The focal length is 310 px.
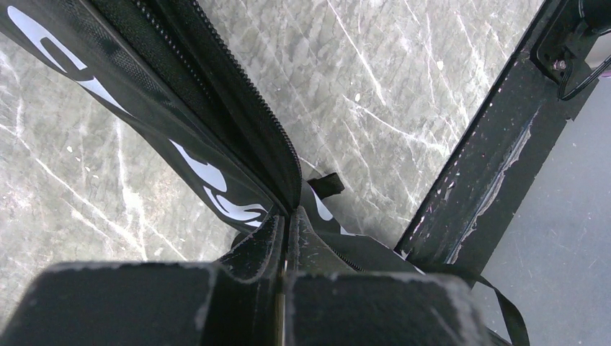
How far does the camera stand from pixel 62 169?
25.6cm

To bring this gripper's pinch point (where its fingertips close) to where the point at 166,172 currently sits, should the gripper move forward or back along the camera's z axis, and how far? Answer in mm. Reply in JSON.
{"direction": "forward", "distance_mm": 129}

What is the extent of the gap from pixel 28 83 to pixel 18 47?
27 mm

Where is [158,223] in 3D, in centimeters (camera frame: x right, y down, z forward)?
(-13.3, 4.4, 28.2)

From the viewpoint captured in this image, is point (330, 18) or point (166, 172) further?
point (330, 18)

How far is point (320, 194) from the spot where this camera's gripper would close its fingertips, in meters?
0.170

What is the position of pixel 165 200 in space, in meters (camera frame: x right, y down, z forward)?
(-0.126, 0.023, 0.281)

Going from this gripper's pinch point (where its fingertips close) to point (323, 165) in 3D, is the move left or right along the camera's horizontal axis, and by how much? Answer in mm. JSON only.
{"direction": "right", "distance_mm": 25}

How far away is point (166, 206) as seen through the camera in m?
0.282

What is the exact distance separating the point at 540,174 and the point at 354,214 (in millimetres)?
262

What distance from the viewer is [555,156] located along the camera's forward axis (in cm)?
40.0

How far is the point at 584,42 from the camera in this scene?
0.378 m

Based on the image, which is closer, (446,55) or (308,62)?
(308,62)

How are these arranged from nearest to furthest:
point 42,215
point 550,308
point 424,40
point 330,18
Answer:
1. point 42,215
2. point 330,18
3. point 424,40
4. point 550,308

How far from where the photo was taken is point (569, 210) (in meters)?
0.419

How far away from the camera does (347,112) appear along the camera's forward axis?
31.9cm

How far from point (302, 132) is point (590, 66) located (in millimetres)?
381

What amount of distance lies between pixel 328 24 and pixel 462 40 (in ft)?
0.528

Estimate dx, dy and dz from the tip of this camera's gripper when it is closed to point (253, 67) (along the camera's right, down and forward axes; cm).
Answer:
(-4.2, -11.7, 13.9)

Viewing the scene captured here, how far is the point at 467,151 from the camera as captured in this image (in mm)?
365

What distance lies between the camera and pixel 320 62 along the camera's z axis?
30.5cm

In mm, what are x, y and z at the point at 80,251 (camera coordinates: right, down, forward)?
(-195, 66, 267)

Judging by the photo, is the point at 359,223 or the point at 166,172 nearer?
the point at 166,172

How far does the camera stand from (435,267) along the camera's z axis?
0.368 m

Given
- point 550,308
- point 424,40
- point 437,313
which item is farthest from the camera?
point 550,308

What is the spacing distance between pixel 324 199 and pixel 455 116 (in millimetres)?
181

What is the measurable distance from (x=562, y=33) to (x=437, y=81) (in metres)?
0.176
